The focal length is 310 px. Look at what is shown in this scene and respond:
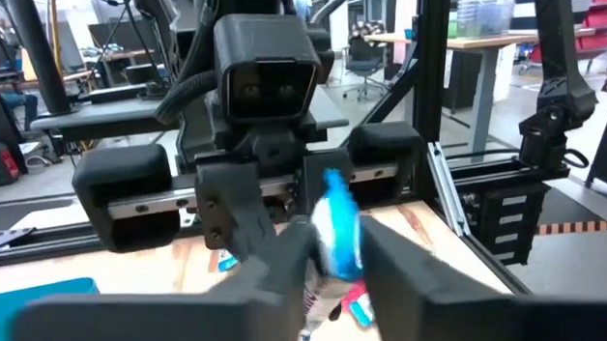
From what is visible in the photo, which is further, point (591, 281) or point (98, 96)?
point (591, 281)

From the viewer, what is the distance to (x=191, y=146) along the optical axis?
44.1cm

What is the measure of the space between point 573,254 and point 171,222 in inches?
77.57

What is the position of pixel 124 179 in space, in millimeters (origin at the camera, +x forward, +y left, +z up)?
(138, 79, -4)

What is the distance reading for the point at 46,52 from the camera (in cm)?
76.4

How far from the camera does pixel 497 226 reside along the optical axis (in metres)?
0.574

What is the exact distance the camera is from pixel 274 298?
5.6 centimetres

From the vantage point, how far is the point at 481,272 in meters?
0.380

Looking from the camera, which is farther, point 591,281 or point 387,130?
point 591,281

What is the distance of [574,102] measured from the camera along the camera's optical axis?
0.486 meters

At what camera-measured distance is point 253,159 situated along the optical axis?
0.172m

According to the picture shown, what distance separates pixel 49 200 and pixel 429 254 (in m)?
3.438

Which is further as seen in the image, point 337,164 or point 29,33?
point 29,33

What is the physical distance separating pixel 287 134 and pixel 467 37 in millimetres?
1982

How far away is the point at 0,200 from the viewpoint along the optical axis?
2776 mm

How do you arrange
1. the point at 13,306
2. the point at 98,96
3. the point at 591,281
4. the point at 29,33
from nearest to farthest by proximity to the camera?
the point at 13,306 → the point at 29,33 → the point at 98,96 → the point at 591,281

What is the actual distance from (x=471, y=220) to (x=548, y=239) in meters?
1.463

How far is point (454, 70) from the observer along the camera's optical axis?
11.046 ft

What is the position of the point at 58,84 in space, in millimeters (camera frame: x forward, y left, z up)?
(794, 624, 219)

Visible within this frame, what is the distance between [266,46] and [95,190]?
100mm

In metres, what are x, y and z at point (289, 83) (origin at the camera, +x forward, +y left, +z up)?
(0.156, 0.007, 0.043)

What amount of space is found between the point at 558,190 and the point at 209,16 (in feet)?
8.311

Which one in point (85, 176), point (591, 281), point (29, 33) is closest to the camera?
point (85, 176)
